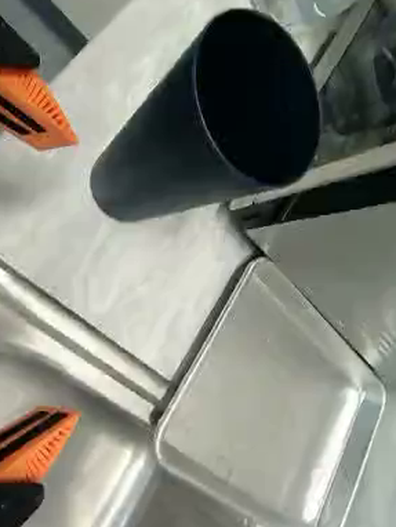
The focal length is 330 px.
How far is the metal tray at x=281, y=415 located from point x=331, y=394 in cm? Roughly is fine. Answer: 10
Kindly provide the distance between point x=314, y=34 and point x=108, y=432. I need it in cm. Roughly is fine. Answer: 64
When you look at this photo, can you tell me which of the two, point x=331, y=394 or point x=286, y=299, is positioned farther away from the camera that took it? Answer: point x=331, y=394
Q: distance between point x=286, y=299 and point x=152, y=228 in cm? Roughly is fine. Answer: 19
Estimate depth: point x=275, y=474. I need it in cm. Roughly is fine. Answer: 41
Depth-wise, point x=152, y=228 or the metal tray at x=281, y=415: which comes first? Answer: point x=152, y=228
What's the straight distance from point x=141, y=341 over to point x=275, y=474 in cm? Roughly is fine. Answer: 25
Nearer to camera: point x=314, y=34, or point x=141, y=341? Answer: point x=141, y=341
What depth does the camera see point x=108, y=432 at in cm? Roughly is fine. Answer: 49
